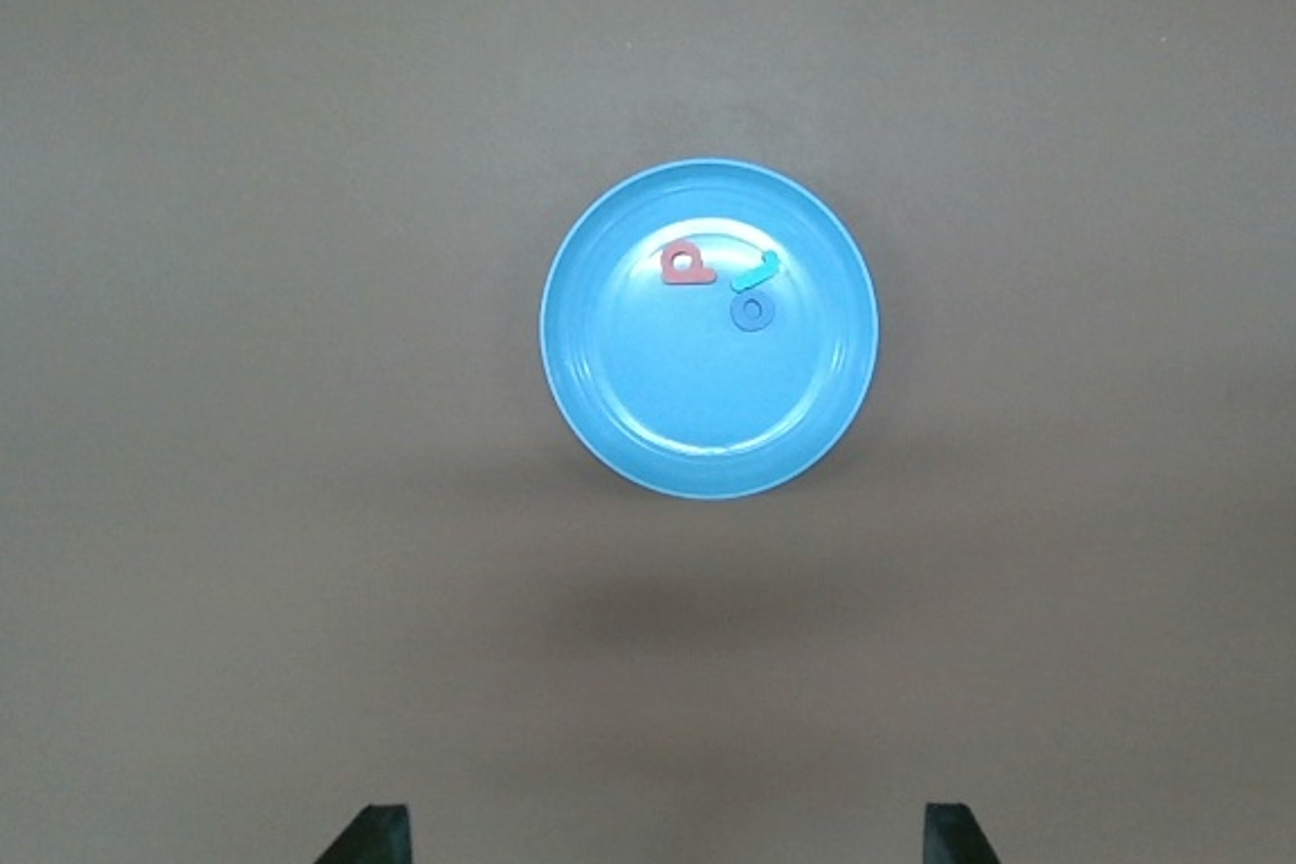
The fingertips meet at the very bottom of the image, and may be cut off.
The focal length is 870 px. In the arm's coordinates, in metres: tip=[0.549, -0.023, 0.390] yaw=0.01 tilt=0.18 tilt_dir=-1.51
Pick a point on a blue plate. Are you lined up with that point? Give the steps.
Blue plate: pixel (710, 389)
Spot straight below the gripper: (702, 426)
Gap right in the picture: about 0.005 m
Gap up in the picture: about 0.023 m
Picture right, in the arm's axes = (cos(yaw), sin(yaw)) = (cos(0.01), sin(0.01)) = (1.000, 0.010)
Picture up, in the arm's axes = (-sin(yaw), cos(yaw)) = (-0.010, 1.000)
Move = gap right * picture right + gap up * picture up = 0.005 * (1.000, 0.010) + 0.023 * (-0.010, 1.000) = (0.005, 0.023) m
New position = tip + move = (0.549, -0.023) + (0.005, 0.023) = (0.554, 0.000) m
Length of the move = sqrt(0.005^2 + 0.023^2) = 0.024 m
Lined up (within 0.02 m)? 0.024 >= 0.02, so no
